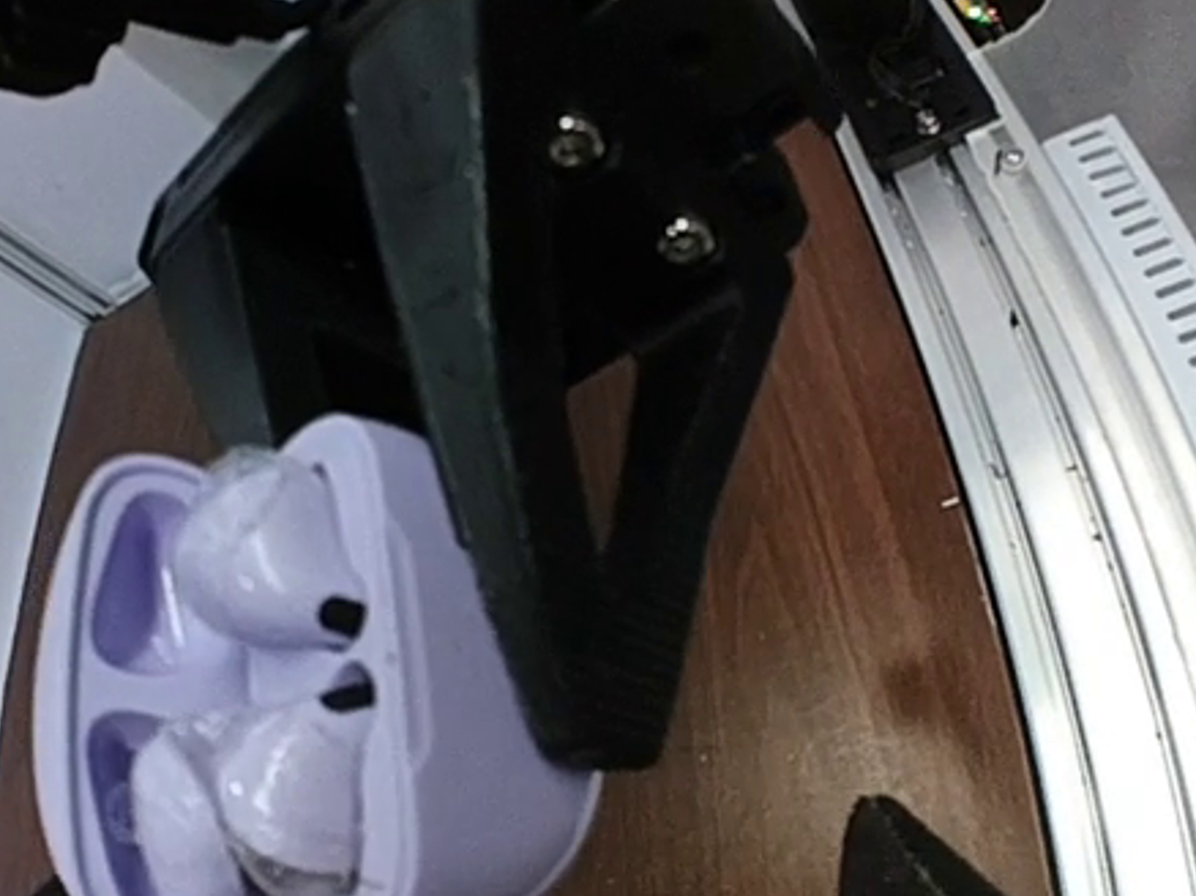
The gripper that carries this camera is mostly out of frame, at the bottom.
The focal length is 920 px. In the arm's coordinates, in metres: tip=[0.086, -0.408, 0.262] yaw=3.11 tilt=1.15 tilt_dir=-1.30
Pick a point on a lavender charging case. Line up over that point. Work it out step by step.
Lavender charging case: at (473, 826)
Going straight down, the gripper lands at: (521, 855)
Offset right in the image ≈ 0.016 m (as if seen from straight overhead; perspective puts the point's pixel left of the landing spot)
Offset up in the image ≈ -0.002 m
Image right, in the arm's axes = (cos(yaw), sin(yaw)) = (cos(3.11), sin(3.11)) = (-1.000, 0.032)
Image up, in the arm's axes = (-sin(yaw), cos(yaw)) = (-0.032, -1.000)
Move = offset right * image right + offset up * image up = 0.016 * (-1.000, 0.032) + (-0.002) * (-0.032, -1.000) = (-0.016, 0.003) m
Goal = tip + move = (0.086, -0.408) + (-0.016, 0.003) = (0.070, -0.405) m
Length of the move = sqrt((-0.016)^2 + 0.003^2) = 0.016 m
Lined up to begin with (within 0.02 m)? 0.016 < 0.02, so yes
